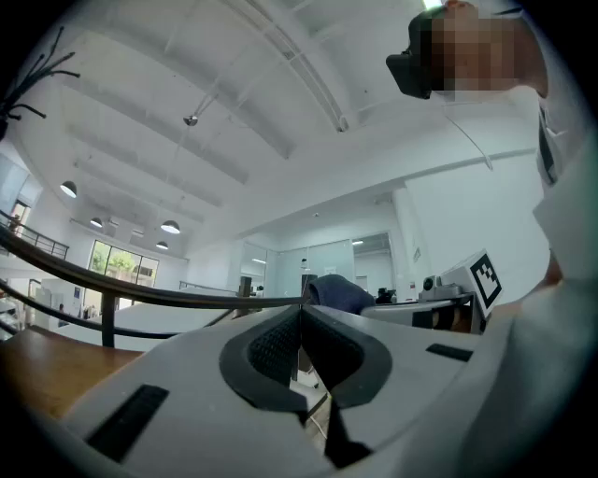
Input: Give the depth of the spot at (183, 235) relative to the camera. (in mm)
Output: Approximately 6488 mm.
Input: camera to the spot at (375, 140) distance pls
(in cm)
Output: Its depth is about 183.6 cm.
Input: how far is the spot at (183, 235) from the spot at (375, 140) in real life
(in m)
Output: About 9.080 m.
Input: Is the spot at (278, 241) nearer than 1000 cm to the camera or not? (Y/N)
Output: Y
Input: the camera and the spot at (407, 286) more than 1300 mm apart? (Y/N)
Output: Y
